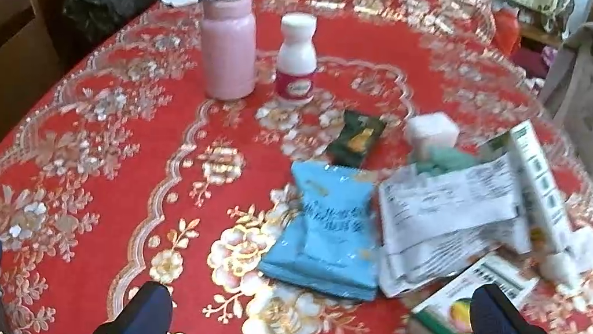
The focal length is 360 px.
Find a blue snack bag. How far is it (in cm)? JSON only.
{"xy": [326, 229], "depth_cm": 28.0}
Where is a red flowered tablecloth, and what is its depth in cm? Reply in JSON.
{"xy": [106, 182], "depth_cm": 32.0}
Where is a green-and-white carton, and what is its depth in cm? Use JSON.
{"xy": [537, 175], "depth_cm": 26.6}
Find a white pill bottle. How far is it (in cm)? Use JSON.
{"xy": [296, 60], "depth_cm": 39.7}
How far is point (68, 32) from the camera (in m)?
0.719
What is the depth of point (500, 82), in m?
0.579
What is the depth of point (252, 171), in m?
0.351
